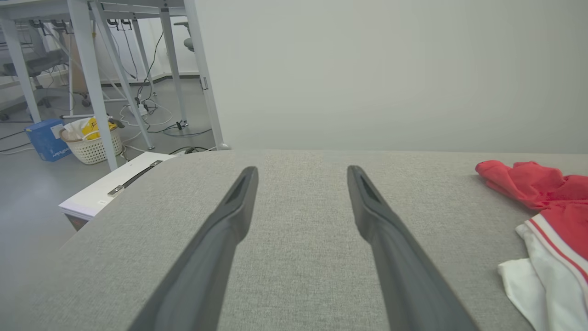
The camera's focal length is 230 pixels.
Does the white basket at column 92, row 143 fall at a range of less than 300 cm from the camera?
[a] No
[b] Yes
b
Quick one: depth of the point at column 362, row 155?
[a] 43 cm
[b] 20 cm
[c] 9 cm
a
Out of the point at column 80, row 221 and the point at column 317, row 198, which one is the farther away?
[a] the point at column 80, row 221
[b] the point at column 317, row 198
a
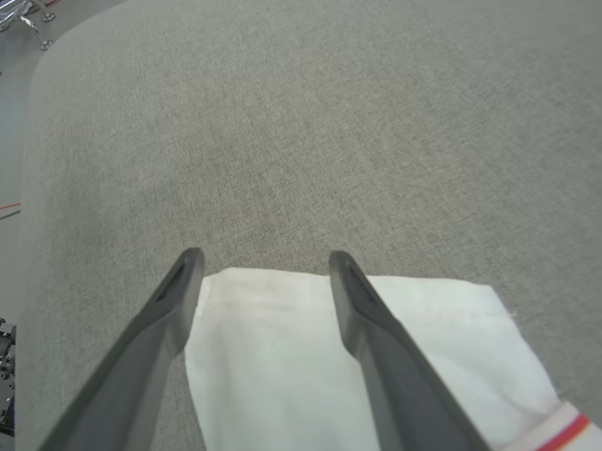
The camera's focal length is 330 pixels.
Does the white cloth at column 281, row 362 fall at a range of less than 20 cm from the camera?
[a] Yes
[b] No
a
Quick one: depth of the point at column 446, row 119?
[a] 19 cm
[b] 31 cm
a
Out of the point at column 177, row 153 and the point at column 89, row 46, which one is the farther away?
[a] the point at column 89, row 46
[b] the point at column 177, row 153
a
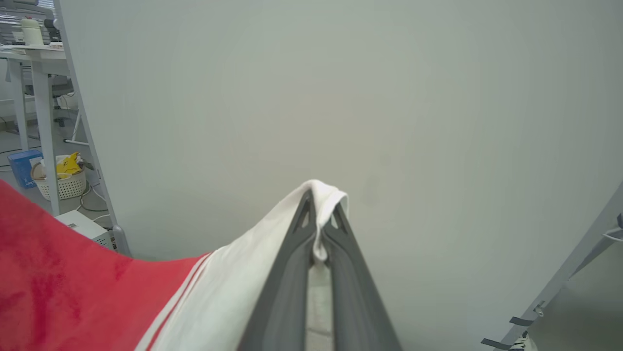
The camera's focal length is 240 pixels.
Does the point at column 543, row 48 fall at a range of less than 62 cm from the camera?
[a] No
[b] Yes
b
Quick one: depth of the point at column 46, row 177?
[a] 37 cm
[b] 61 cm
[c] 101 cm
c
Out of the point at column 43, row 200 and the point at column 108, row 164, which one is the farther away?
[a] the point at column 108, row 164
[b] the point at column 43, row 200
b
